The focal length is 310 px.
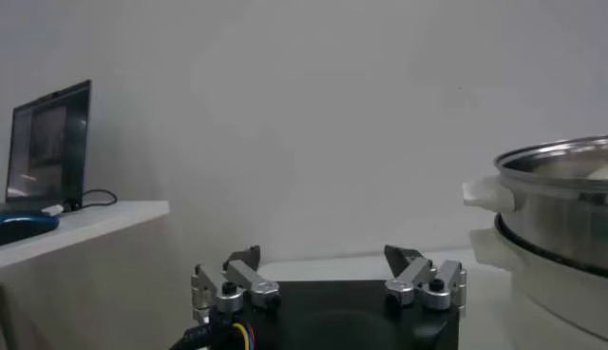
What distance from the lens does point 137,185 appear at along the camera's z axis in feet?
2.624

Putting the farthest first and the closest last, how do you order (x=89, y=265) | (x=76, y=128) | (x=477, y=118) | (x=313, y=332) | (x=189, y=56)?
(x=89, y=265), (x=189, y=56), (x=76, y=128), (x=477, y=118), (x=313, y=332)

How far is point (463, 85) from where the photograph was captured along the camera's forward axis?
588 mm

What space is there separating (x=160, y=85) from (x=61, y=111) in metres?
0.213

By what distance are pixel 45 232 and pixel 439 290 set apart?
451 millimetres

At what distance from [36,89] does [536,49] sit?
1156 millimetres

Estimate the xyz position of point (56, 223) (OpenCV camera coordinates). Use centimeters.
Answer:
(-31.7, 5.5, 39.7)

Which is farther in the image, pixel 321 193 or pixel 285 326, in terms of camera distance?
pixel 321 193

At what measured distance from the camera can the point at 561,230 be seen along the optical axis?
248 millimetres

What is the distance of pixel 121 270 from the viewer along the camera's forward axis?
33.83 inches

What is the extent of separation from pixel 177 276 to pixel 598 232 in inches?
32.91

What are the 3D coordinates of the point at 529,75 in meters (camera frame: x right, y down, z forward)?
(0.406, -0.187, 0.558)

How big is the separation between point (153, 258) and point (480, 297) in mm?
756

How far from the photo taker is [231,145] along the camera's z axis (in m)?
0.723

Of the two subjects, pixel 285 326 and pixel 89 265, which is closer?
pixel 285 326

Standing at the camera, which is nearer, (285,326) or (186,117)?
(285,326)

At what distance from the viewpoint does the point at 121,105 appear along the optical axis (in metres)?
0.773

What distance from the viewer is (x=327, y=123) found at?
66.3 cm

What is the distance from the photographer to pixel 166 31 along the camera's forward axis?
2.341 feet

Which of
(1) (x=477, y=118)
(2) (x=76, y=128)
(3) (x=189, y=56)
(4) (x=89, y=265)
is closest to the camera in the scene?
(1) (x=477, y=118)

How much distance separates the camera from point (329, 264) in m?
0.670

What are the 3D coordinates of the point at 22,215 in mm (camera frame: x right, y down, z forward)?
(-333, 42, 367)

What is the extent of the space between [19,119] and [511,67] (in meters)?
1.125
